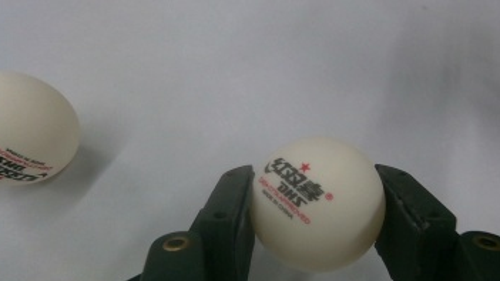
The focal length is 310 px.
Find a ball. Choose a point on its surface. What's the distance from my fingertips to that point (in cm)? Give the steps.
Where the fingertips would meet: at (310, 191), depth ≈ 11.4 cm
Ball: at (30, 124), depth ≈ 9.8 cm
Ahead = object depth - fingertip depth = 9.8 - 11.4 = -1.6 cm
Right of the fingertips ≈ -9.1 cm
Down from the fingertips ≈ -2.2 cm
Distance = sqrt(ahead^2 + right^2 + down^2) = sqrt((-1.6)^2 + (-9.1)^2 + (-2.2)^2) = 9.5 cm
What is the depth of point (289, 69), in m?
0.180
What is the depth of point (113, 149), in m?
0.134
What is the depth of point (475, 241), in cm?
6.6
